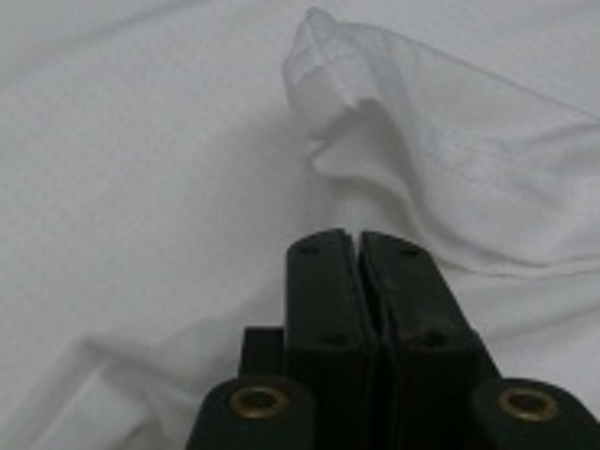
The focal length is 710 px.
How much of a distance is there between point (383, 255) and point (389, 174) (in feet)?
0.22

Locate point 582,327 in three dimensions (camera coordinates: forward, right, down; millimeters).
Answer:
(168, 67, 25)

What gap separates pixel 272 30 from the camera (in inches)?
8.52

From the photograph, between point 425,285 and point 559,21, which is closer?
point 425,285

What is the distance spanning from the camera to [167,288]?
0.17m

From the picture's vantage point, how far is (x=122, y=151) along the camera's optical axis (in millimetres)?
192

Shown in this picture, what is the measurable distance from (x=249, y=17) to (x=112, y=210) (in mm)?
76

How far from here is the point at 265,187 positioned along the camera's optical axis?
19.1cm

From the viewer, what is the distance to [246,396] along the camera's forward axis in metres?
0.08

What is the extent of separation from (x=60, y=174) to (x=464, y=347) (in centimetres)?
13.7

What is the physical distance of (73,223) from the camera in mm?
180

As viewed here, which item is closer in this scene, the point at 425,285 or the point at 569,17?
the point at 425,285

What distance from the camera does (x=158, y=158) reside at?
0.630 ft

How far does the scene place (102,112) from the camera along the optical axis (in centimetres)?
19.7

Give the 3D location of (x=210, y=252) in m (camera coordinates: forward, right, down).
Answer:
(0.180, -0.023, 0.007)

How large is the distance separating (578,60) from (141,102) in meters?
0.13

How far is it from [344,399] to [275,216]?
109 millimetres

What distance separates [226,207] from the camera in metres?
0.19

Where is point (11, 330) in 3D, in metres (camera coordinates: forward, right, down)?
(0.165, -0.068, 0.025)
